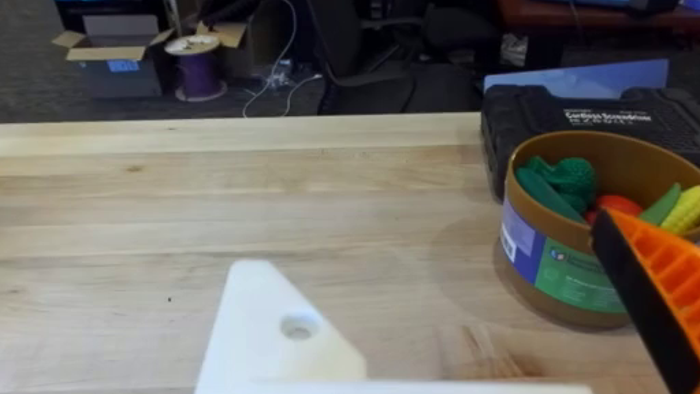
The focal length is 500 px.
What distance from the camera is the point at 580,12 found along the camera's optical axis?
1.36m

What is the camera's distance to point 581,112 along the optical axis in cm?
51.5

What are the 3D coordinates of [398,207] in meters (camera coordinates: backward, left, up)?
(-0.495, -0.049, -0.010)

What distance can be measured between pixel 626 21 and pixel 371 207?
3.964ft

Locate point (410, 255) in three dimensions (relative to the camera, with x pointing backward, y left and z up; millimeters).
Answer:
(-435, -54, -51)

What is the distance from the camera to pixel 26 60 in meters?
3.47

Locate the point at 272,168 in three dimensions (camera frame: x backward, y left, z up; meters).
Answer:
(-0.562, 0.086, 0.031)

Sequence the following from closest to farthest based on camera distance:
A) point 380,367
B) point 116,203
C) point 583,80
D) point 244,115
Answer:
point 380,367, point 116,203, point 583,80, point 244,115

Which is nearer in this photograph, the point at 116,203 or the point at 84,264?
the point at 84,264

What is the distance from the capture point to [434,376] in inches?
13.18

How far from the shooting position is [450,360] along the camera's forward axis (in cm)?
34.6

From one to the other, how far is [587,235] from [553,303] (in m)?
0.07

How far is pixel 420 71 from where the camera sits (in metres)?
1.65

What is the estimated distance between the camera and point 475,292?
0.40m

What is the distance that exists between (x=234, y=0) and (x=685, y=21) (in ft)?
8.61

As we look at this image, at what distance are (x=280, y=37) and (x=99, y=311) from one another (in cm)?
313.3

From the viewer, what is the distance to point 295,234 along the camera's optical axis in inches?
18.29

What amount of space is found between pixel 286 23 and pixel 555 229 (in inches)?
127.79

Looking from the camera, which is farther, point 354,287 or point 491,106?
point 491,106

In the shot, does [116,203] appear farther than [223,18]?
No

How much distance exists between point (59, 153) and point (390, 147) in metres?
0.40

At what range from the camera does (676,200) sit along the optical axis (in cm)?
32.7

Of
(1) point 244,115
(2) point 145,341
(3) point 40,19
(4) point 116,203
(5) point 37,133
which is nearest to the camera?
(2) point 145,341
